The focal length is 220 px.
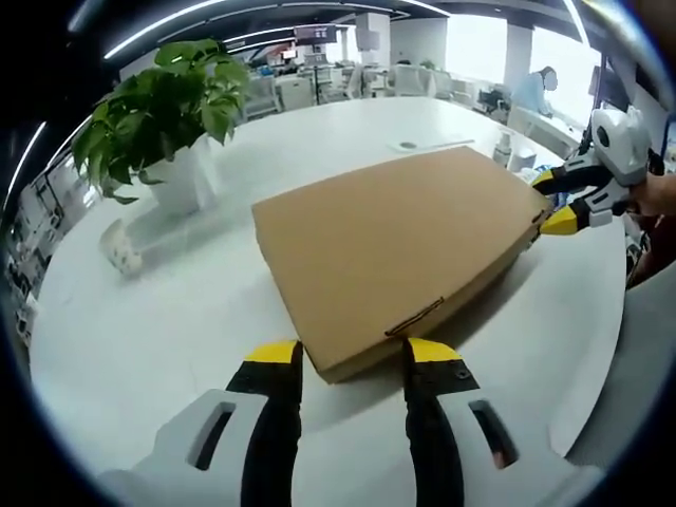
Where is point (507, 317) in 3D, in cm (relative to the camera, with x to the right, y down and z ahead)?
(17.7, 8.0, 19.1)

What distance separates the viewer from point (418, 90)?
2459mm

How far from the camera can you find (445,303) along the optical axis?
12.0 centimetres

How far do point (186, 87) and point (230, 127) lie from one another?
0.11m

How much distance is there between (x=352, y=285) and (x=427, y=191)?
0.12m

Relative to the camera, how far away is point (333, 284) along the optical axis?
12.8 centimetres

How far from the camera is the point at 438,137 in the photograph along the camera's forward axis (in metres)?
0.53

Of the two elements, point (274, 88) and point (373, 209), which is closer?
point (373, 209)

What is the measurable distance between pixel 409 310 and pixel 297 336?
5.05 inches

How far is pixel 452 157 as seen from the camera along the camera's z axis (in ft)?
0.78

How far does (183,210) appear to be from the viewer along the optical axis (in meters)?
0.33

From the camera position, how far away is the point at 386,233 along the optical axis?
0.15 meters

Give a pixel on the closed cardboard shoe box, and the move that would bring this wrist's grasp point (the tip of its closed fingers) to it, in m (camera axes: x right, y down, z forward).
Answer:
[396, 249], offset (0.034, -0.047, 0.019)

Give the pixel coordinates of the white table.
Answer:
(160,318)

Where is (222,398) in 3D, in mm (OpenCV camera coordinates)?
(-43, 53, 54)

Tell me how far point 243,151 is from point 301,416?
1.961 ft

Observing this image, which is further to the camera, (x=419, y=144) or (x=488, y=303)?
(x=419, y=144)

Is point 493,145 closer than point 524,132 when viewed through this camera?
Yes

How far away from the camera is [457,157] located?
0.780 feet
